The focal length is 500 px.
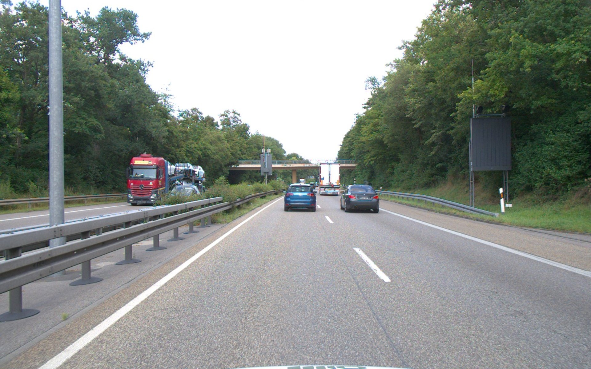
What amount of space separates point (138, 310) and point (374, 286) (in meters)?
3.49

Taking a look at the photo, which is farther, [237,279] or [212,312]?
[237,279]

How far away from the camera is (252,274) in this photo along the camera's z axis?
8683 mm

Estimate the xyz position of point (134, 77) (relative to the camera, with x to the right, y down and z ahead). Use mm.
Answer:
(-16879, -10096, 50487)

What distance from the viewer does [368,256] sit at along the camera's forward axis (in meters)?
11.0

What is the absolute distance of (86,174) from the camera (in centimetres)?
4830

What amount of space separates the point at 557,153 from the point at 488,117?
721cm

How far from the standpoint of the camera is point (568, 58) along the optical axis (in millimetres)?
20076

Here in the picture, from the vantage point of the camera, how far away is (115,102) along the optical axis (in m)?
48.0

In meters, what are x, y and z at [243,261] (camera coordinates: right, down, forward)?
(-1.15, 1.55, 10.07)

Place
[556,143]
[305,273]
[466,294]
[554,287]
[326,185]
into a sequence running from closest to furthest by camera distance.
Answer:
[466,294], [554,287], [305,273], [556,143], [326,185]

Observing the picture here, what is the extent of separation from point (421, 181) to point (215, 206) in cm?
3138

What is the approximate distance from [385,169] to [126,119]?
3709 cm

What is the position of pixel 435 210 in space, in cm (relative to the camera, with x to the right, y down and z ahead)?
(806, 163, 2962)

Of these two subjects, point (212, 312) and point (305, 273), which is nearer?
point (212, 312)

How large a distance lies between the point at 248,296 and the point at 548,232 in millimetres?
13014

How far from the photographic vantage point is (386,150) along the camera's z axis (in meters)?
66.5

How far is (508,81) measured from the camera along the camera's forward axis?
23.2 m

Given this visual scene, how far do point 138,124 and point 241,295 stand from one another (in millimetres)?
48899

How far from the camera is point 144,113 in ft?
199

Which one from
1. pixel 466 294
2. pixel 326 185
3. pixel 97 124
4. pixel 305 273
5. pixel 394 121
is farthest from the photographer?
pixel 326 185

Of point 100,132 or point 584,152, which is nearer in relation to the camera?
point 584,152

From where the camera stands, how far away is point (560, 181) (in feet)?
71.6
